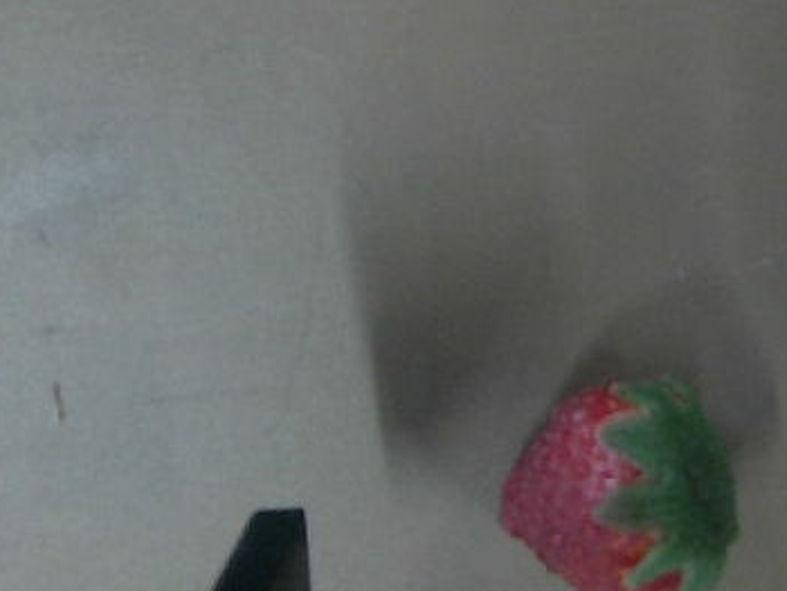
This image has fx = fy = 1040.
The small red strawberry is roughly three centimetres across.
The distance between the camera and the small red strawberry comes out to fourteen centimetres.
